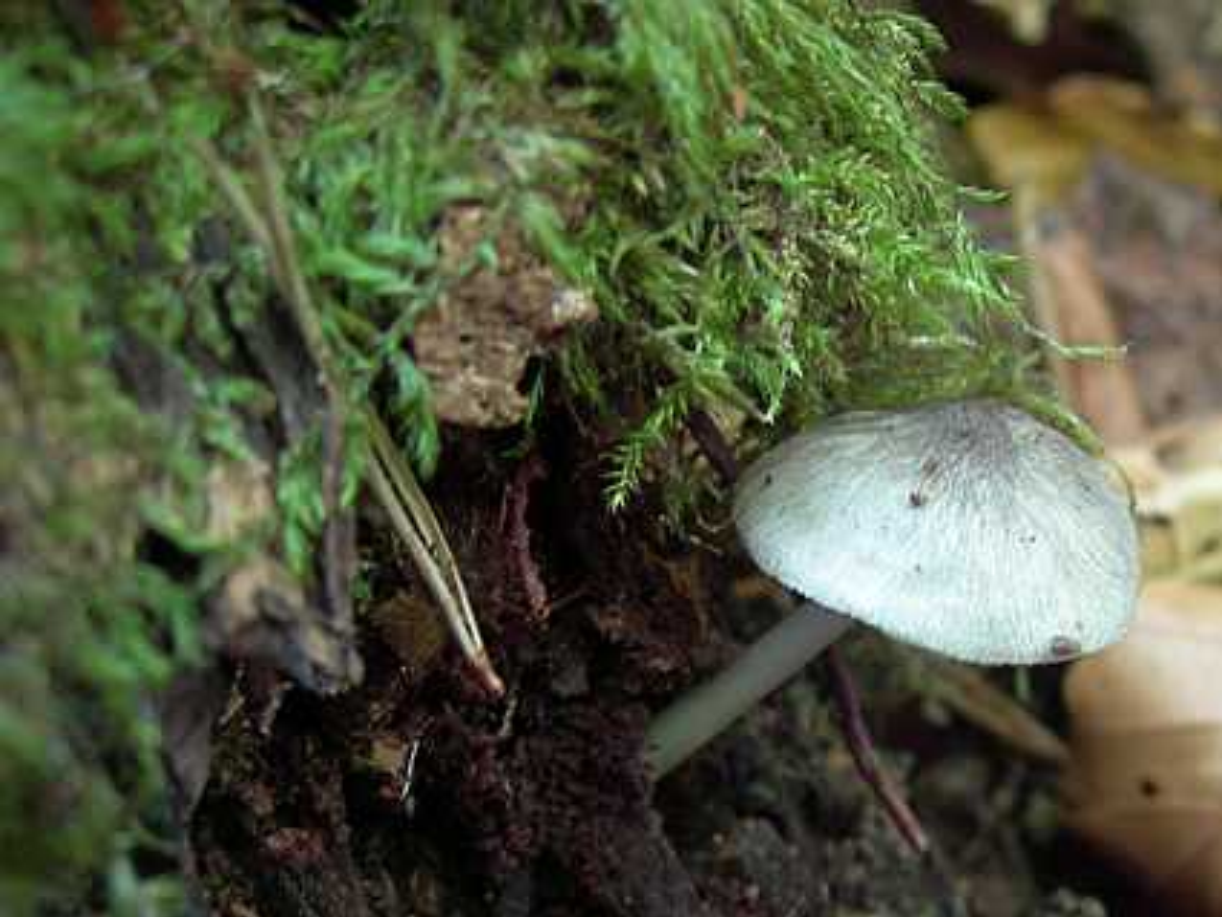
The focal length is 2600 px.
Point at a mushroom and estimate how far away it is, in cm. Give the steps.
Location: (921, 550)
Edges: (651, 728), (1122, 492)
Size in the image = sqrt((1122 - 651)**2 + (728 - 492)**2) = 527 px
Physical size ~ 4.1 cm
Distance from the camera = focal length * physical size / size in the image = 2600 * 4.1 / 527 = 20.2 cm
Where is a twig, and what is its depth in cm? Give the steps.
Location: (426, 547)
Edges: (366, 409), (498, 697)
Size in the image = sqrt((498 - 366)**2 + (697 - 409)**2) = 317 px
Physical size ~ 2.4 cm
Distance from the camera = focal length * physical size / size in the image = 2600 * 2.4 / 317 = 19.7 cm
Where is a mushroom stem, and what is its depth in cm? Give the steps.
Location: (740, 685)
Edges: (645, 757), (835, 610)
Size in the image = sqrt((835 - 645)**2 + (757 - 610)**2) = 240 px
Physical size ~ 2.0 cm
Distance from the camera = focal length * physical size / size in the image = 2600 * 2.0 / 240 = 21.7 cm
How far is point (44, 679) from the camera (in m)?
0.163
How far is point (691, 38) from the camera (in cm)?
18.7
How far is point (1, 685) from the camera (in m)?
0.161
